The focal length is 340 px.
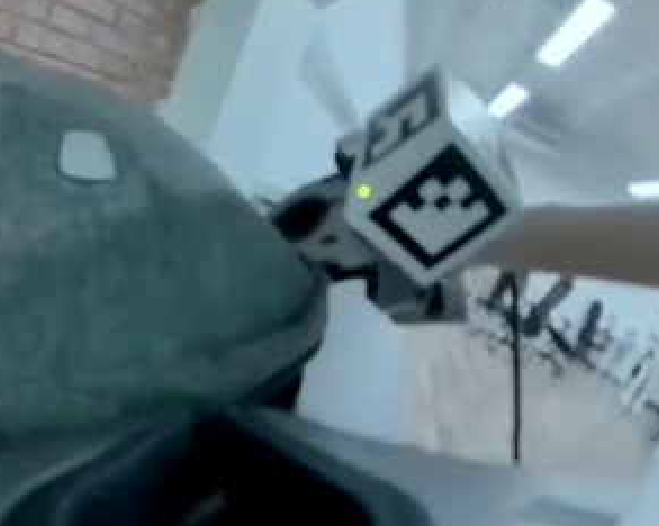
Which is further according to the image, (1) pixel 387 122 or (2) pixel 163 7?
(2) pixel 163 7

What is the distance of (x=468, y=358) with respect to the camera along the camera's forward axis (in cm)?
316.7

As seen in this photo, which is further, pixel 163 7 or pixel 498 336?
pixel 498 336

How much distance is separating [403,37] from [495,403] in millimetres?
3493

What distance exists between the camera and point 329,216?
22.9 cm

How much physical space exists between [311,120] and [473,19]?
242.3 centimetres

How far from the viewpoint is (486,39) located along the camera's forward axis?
11.334 feet

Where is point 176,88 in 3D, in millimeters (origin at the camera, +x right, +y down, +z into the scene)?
(-436, -544, 879)

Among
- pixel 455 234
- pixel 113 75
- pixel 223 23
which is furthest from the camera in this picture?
pixel 223 23

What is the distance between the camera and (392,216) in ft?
0.554

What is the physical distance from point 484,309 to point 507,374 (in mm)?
1367

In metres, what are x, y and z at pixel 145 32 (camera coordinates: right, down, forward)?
(-0.435, -0.614, 0.673)

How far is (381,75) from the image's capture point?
2.950 meters

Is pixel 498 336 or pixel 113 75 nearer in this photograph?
pixel 113 75

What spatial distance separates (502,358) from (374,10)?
3.296 meters

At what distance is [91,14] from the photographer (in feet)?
1.646

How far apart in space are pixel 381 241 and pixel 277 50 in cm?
109.5

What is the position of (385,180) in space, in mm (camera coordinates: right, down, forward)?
(27, -37, 159)

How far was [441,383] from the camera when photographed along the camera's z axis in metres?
2.560

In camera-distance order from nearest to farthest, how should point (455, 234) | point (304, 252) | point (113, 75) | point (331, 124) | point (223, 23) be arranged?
point (455, 234)
point (304, 252)
point (113, 75)
point (223, 23)
point (331, 124)

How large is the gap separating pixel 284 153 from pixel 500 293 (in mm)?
3579

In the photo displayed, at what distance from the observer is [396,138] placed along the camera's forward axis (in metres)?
0.161

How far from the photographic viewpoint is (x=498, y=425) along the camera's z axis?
2.307 m
